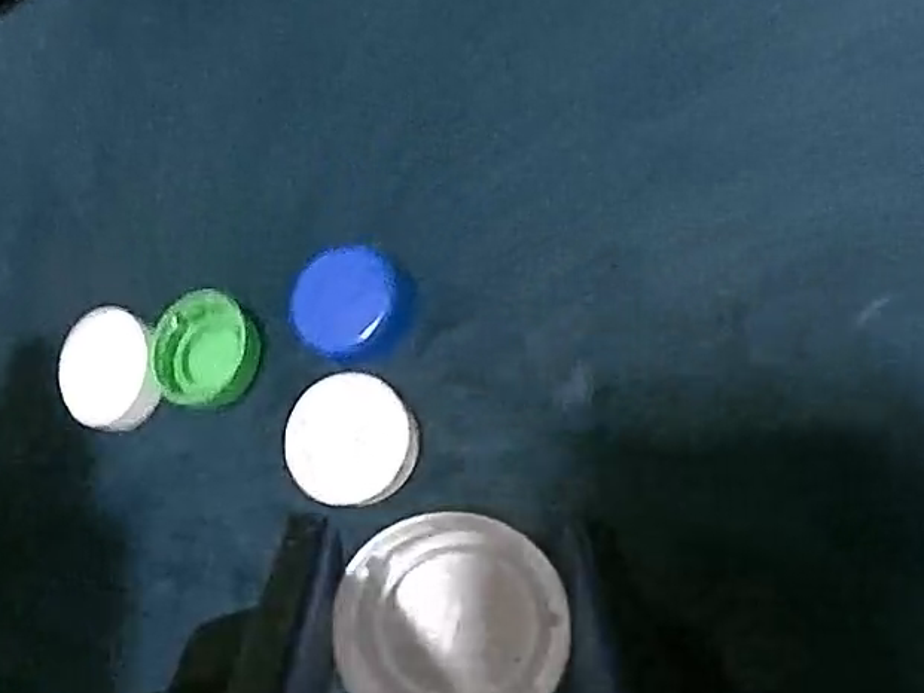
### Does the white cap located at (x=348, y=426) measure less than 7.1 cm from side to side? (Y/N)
Y

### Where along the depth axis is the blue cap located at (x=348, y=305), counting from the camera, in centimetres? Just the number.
20.3

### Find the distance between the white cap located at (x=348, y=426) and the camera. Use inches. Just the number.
7.8

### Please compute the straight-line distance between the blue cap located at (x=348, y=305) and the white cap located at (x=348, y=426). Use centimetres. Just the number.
2.7

